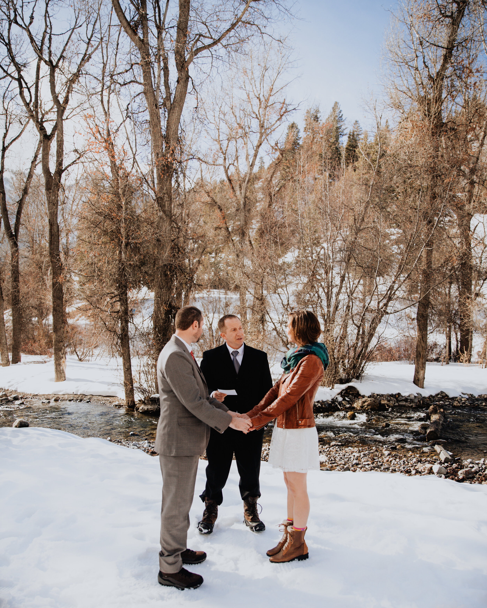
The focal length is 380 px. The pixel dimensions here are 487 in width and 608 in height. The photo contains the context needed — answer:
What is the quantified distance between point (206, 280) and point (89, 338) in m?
6.60

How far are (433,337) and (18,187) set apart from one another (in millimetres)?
23504

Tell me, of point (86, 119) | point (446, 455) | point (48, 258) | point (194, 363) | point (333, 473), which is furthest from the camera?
point (48, 258)

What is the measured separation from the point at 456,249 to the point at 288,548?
1560 centimetres

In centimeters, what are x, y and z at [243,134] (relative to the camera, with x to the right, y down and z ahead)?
(2, -814, 1809)

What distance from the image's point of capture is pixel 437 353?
67.0ft

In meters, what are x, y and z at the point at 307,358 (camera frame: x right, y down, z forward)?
(0.46, 0.39, 2.71)

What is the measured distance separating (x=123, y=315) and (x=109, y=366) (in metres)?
6.11

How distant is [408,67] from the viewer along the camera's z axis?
1226cm

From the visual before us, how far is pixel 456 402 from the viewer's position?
10.6m

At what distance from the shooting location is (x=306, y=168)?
12453 millimetres

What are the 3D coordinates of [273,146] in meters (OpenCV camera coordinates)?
(1.46, -7.60, 18.22)

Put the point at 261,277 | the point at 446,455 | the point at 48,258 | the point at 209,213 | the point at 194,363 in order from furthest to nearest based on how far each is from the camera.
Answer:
the point at 209,213 > the point at 48,258 > the point at 261,277 > the point at 446,455 > the point at 194,363

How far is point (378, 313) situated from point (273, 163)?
1108 centimetres

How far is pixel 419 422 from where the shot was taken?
29.2 ft

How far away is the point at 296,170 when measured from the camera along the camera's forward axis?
14375mm

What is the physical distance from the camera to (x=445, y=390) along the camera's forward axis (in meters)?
11.5

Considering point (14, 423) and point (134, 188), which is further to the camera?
point (134, 188)

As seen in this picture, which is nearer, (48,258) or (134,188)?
(134,188)

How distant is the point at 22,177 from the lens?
18.1m

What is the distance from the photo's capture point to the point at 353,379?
464 inches

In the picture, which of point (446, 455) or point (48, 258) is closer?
point (446, 455)

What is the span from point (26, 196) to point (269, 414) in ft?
70.8
